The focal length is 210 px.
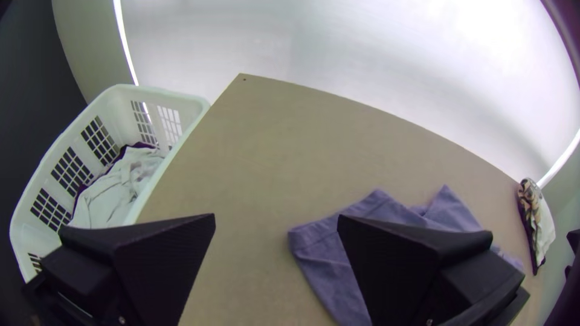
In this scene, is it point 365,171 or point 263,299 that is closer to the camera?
point 263,299

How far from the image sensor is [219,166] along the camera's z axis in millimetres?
300

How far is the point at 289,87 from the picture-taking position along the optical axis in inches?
16.93

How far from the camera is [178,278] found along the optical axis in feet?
0.221

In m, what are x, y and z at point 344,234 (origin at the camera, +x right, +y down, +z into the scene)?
(0.034, 0.034, 0.097)

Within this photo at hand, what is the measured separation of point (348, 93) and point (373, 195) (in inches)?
11.34

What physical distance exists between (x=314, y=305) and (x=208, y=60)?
56.3 centimetres

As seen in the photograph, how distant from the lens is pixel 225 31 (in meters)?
0.401

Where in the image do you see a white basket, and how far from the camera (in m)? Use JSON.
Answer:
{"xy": [200, 109], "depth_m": 0.402}

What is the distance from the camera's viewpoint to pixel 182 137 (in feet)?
1.086

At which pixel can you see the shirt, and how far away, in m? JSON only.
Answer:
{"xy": [321, 254], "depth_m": 0.231}

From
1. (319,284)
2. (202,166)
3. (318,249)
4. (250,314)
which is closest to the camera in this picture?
(250,314)

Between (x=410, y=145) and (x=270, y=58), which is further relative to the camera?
(x=270, y=58)

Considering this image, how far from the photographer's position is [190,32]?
1.353 feet

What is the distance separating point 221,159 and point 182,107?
0.211 meters

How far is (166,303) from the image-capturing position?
5.6 cm

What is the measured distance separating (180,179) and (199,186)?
33 mm

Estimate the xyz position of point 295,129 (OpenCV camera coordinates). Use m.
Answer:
(0.035, -0.065, 0.354)

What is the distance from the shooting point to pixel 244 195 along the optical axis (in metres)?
0.276
